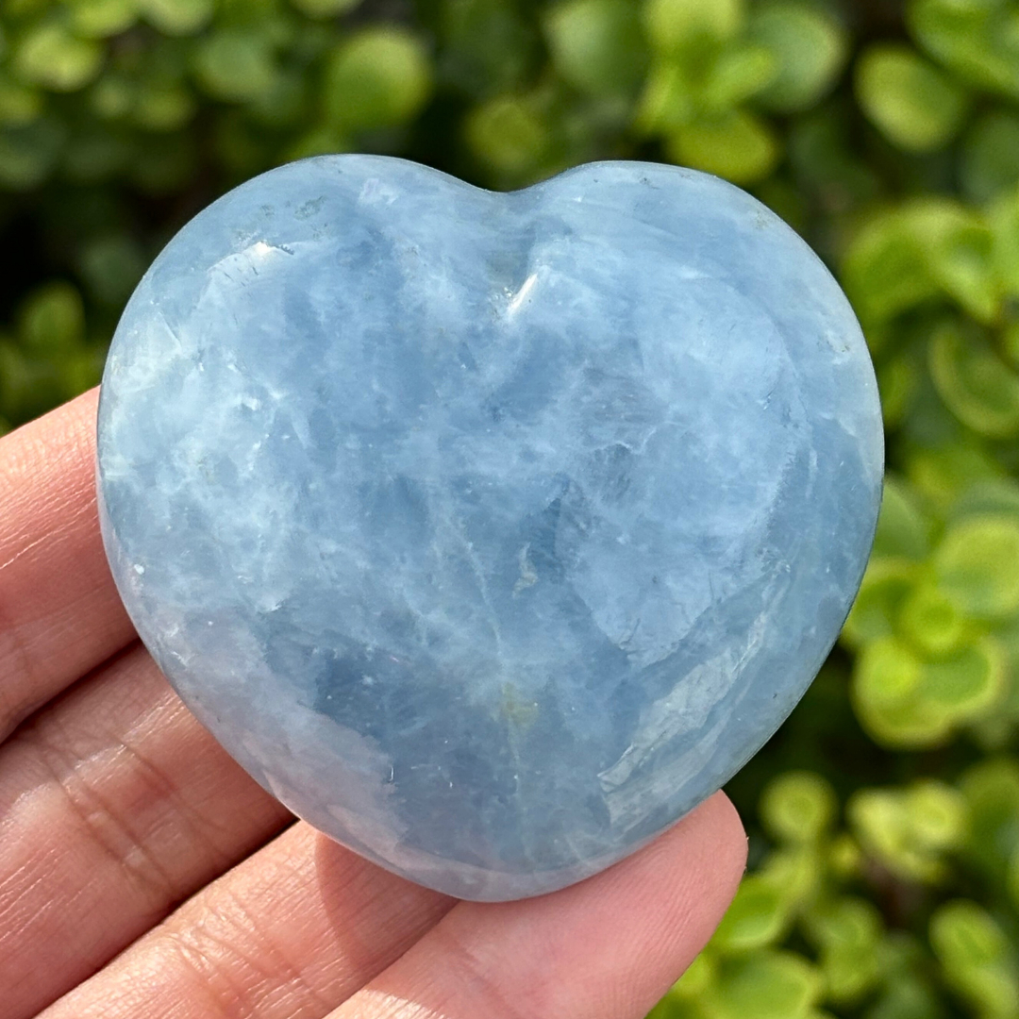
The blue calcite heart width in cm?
6 centimeters
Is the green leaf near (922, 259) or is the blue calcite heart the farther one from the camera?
the green leaf
